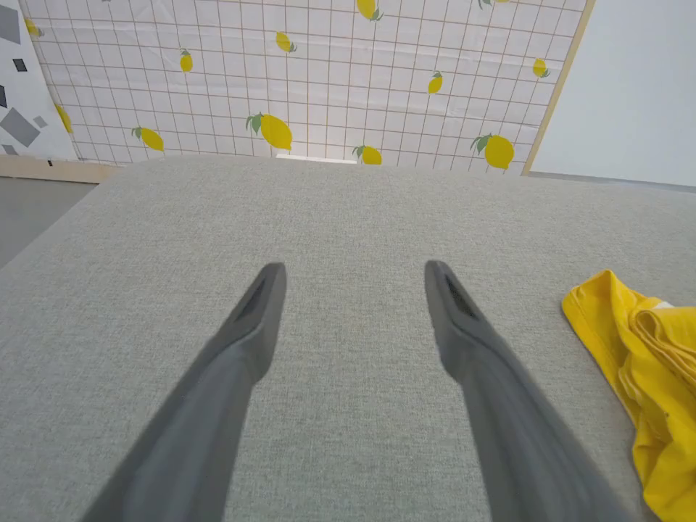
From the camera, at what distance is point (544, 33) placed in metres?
0.74

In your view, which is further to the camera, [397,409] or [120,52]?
[120,52]

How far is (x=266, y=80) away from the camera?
0.82 metres

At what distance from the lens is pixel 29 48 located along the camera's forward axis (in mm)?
766

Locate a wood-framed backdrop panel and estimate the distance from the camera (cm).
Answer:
(314, 86), 82.7 cm

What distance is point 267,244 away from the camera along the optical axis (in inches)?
11.56

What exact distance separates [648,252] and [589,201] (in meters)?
0.10

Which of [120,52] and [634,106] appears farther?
[634,106]

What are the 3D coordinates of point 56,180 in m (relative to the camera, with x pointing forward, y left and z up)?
(1.016, 0.879, 0.241)

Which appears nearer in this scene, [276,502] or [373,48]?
[276,502]

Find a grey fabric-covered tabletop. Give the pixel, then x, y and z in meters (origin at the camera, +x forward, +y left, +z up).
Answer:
(343,210), at (0.340, 0.005, 0.049)

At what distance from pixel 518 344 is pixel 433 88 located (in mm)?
760

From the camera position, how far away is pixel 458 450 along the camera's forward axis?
0.18 metres

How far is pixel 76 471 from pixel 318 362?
131 millimetres

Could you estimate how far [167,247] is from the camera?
0.948ft

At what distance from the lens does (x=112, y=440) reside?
0.582ft

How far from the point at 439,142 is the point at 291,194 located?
0.67 meters

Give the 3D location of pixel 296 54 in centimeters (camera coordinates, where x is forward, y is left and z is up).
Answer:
(78.2, 11.6, 47.1)

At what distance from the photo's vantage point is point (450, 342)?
0.277 feet
